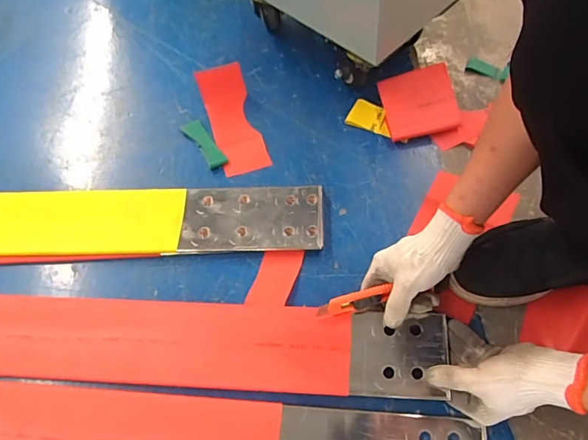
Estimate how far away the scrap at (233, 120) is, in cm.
65.1
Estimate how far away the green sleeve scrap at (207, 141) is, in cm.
64.3
